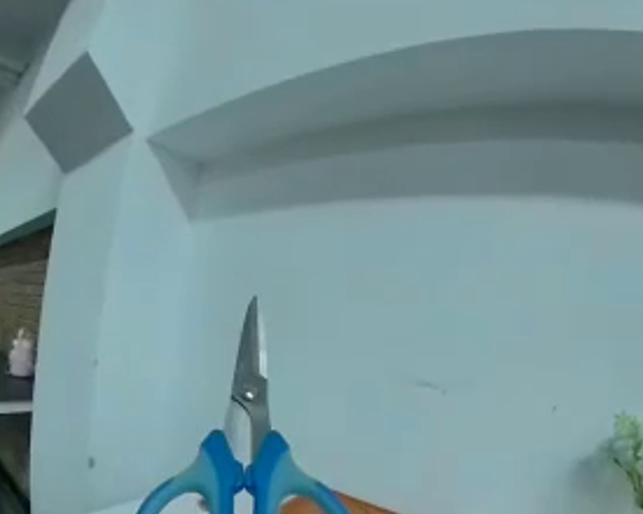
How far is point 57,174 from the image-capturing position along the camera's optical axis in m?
1.191

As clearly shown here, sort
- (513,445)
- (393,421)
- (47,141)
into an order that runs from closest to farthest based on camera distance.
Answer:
(513,445) → (393,421) → (47,141)

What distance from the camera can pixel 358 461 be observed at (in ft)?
1.783

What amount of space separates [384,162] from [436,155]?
0.303 feet

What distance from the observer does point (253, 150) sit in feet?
2.740

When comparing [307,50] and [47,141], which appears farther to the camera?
[47,141]

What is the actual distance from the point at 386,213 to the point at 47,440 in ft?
3.363

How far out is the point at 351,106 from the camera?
663 millimetres

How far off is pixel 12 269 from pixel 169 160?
1742 mm

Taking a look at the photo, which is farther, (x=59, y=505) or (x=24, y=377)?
(x=24, y=377)

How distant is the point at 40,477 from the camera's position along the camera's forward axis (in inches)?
26.76

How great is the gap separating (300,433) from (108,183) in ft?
2.357

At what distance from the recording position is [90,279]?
71.1 centimetres

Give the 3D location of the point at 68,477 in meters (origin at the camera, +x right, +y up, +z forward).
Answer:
(-0.609, -0.529, 0.603)

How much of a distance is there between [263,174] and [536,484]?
77.4cm

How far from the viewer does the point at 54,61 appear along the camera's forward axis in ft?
2.605

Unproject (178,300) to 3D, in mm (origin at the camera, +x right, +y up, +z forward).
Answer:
(-349, -99, 818)

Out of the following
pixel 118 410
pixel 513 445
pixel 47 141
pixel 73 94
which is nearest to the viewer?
pixel 513 445

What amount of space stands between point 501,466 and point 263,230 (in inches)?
24.38

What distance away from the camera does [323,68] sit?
573 millimetres

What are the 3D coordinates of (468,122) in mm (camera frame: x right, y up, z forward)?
(258, 237, 626)

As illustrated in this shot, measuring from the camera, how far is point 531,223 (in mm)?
542

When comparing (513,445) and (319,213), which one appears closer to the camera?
(513,445)
